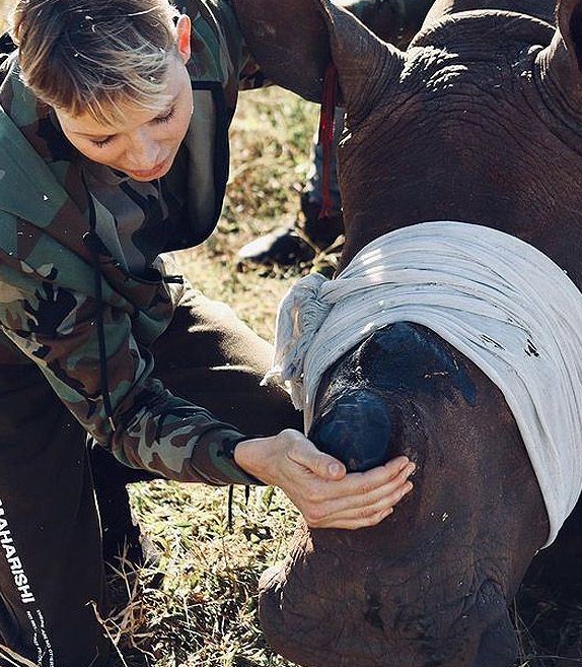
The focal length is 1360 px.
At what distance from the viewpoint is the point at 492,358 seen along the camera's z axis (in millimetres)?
2940

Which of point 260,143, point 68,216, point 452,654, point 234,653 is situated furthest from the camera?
point 260,143

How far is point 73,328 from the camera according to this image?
3.40m

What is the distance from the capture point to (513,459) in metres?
2.99

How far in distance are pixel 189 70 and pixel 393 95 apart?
0.63 meters

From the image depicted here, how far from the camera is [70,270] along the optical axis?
340cm

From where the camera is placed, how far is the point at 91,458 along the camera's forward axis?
14.7 ft

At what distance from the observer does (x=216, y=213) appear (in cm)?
404

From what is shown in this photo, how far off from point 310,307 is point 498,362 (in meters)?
0.51

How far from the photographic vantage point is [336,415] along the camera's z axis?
2777 mm

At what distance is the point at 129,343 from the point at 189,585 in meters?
1.10

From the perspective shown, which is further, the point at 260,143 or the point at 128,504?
the point at 260,143

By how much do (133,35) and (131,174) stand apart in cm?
37

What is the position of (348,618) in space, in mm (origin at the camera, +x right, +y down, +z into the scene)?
(119, 594, 2847)

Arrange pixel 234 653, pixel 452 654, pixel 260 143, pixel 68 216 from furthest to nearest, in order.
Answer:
pixel 260 143 → pixel 234 653 → pixel 68 216 → pixel 452 654

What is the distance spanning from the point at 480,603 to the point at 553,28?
60.8 inches

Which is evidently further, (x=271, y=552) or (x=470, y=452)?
(x=271, y=552)

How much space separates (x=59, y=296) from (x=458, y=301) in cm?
103

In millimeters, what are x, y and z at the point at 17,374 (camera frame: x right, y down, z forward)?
(-787, 117, 3938)

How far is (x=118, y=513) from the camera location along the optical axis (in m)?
4.47

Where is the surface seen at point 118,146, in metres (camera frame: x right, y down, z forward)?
(-0.41, -0.44, 3.21)

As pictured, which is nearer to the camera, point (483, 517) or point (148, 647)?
point (483, 517)

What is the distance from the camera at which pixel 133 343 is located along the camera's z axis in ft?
11.5
